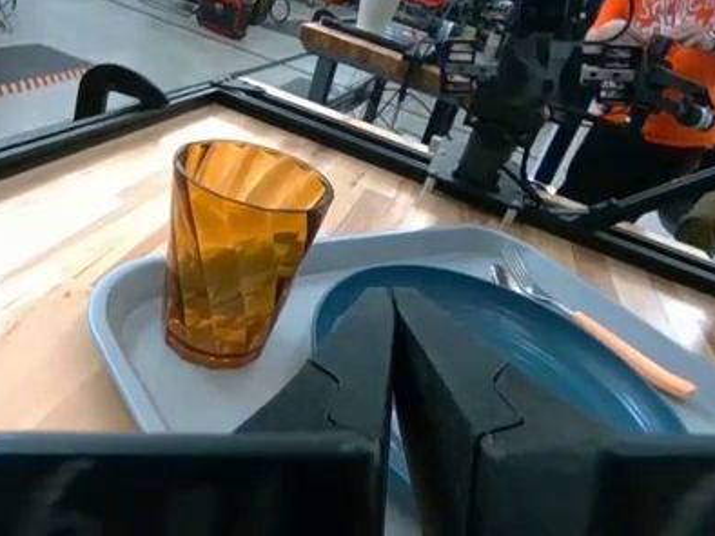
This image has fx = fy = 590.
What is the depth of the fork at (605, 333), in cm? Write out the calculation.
Physical size ≈ 19.8 cm
Edge pixels: (503, 265), (691, 391)
Size in pixels = √((691 - 503)² + (391 - 265)²) = 226 px
Depth = focal length × physical size / size in pixels = 590 × 19.8 / 226 = 51.7 cm
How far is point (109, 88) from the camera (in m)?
0.655
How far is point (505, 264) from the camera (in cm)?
60.8
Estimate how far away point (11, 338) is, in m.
0.322
